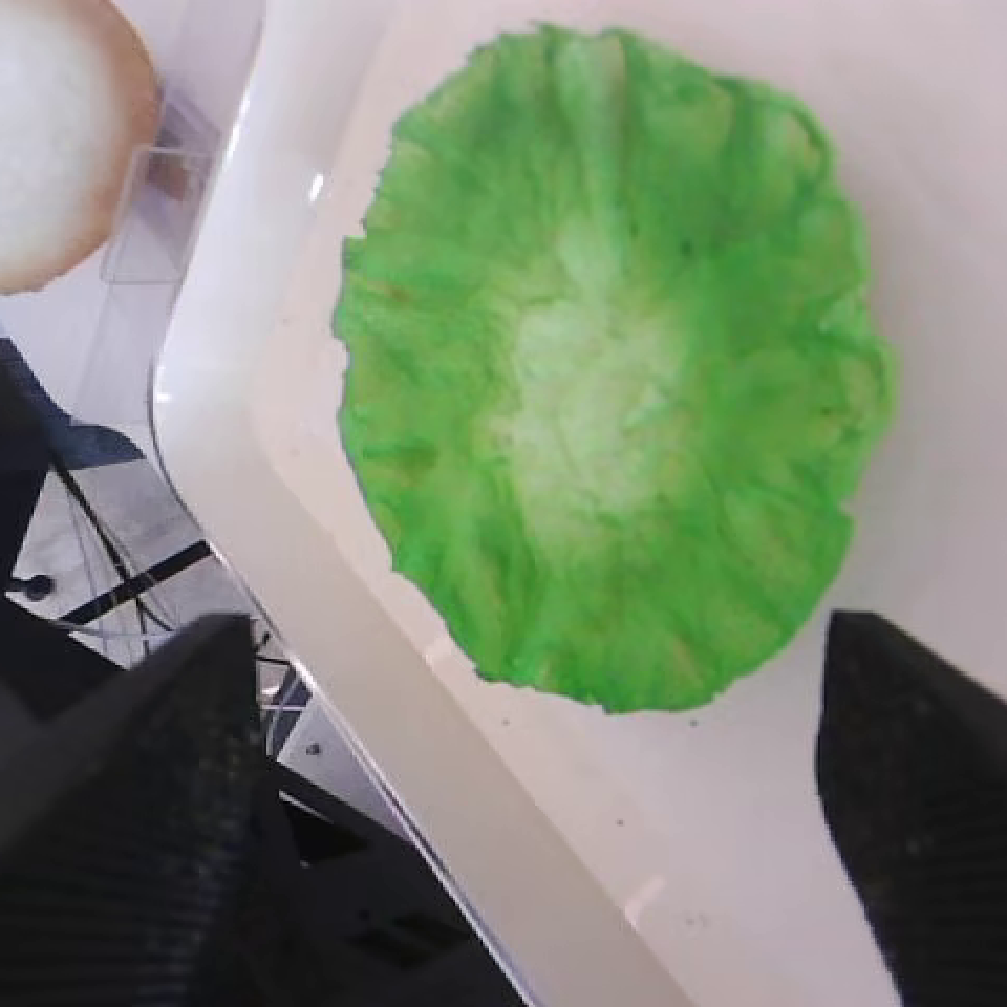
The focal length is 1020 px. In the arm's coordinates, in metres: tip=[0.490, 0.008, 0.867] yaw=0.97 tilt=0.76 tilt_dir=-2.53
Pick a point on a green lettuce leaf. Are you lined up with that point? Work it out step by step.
Green lettuce leaf: pixel (622, 389)
Going straight down, the gripper lands at: (789, 586)
Error right in the picture ≈ -0.035 m
Error up in the picture ≈ 0.032 m
Picture right, in the arm's axes = (cos(yaw), sin(yaw)) = (cos(0.97), sin(0.97)) = (0.565, 0.825)
Picture up, in the arm's axes = (-sin(yaw), cos(yaw)) = (-0.825, 0.565)
Move = error right × picture right + error up × picture up = -0.035 × (0.565, 0.825) + 0.032 × (-0.825, 0.565) = (-0.046, -0.011) m
Target = tip + move = (0.490, 0.008) + (-0.046, -0.011) = (0.444, -0.003) m
Distance to move = √((-0.046)² + (-0.011)²) = 0.047 m
Lined up (within 0.02 m)? 0.047 ≥ 0.02, so no
